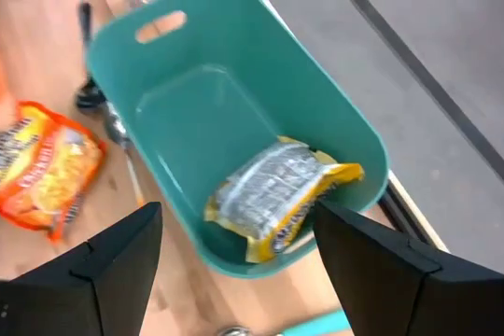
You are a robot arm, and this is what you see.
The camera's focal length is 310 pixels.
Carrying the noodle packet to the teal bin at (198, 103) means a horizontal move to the left in the frame.
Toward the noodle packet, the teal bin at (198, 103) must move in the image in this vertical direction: down.
